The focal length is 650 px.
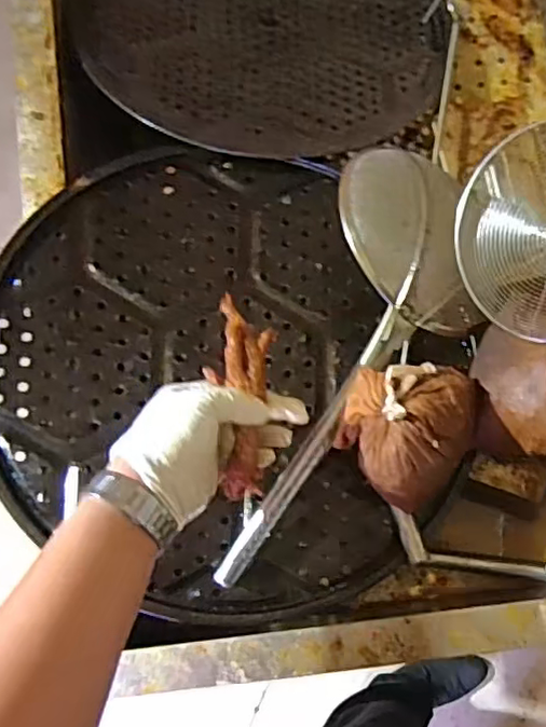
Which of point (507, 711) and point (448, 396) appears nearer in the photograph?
point (448, 396)

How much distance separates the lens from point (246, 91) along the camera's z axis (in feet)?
2.484

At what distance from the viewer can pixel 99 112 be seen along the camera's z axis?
73.2 cm

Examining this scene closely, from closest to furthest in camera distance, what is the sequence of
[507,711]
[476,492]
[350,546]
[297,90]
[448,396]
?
[448,396] → [350,546] → [476,492] → [297,90] → [507,711]

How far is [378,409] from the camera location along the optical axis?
1.693 feet

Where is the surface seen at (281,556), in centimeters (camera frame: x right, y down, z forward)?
(1.0, 18.3, 59.7)

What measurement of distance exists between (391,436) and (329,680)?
3.105 ft

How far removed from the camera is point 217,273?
67.8cm

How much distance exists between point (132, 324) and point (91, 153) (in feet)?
0.575

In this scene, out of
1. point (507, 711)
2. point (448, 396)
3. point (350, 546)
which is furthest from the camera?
point (507, 711)

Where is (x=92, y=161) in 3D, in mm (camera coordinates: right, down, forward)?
(-158, -180, 719)

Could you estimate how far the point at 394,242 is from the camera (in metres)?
0.574

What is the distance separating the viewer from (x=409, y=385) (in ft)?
1.718

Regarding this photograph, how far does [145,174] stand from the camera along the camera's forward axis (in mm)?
707

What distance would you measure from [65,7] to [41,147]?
0.174m

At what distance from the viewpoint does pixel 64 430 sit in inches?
24.86

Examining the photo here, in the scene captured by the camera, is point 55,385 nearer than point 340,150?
Yes

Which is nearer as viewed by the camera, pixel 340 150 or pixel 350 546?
pixel 350 546

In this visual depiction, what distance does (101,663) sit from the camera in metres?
0.395

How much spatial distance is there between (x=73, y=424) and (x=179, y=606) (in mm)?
189

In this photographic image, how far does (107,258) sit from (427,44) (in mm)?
431

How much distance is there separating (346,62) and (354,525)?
50.6cm

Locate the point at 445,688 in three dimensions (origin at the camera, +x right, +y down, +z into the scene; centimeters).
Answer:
(33.5, 64.3, 115.2)
